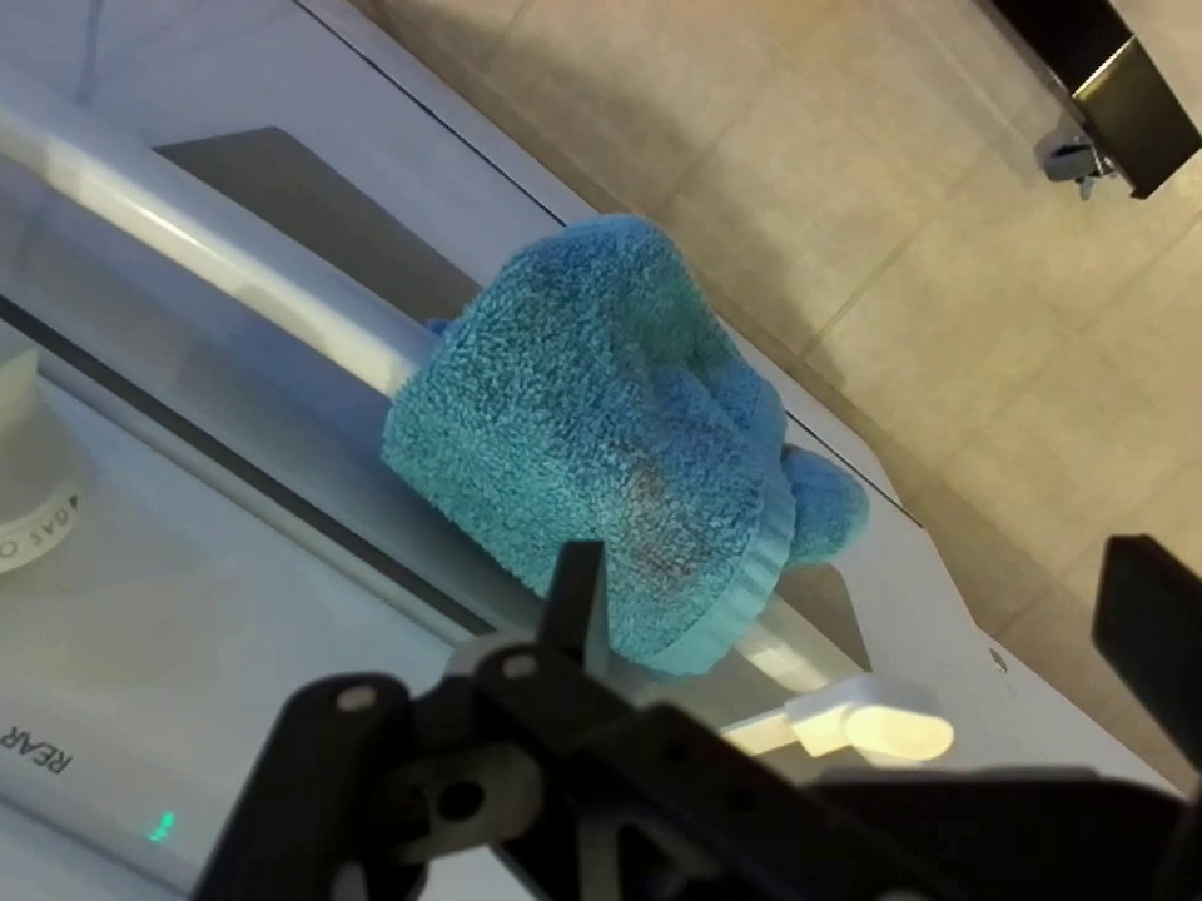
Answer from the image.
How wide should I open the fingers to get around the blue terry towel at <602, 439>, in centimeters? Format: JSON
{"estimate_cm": 11.7}
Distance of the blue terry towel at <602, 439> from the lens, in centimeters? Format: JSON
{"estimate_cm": 25.2}
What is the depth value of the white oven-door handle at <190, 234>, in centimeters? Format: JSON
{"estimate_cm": 23.5}
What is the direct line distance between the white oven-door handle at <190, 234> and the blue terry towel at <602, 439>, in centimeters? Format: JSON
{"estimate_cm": 11.7}
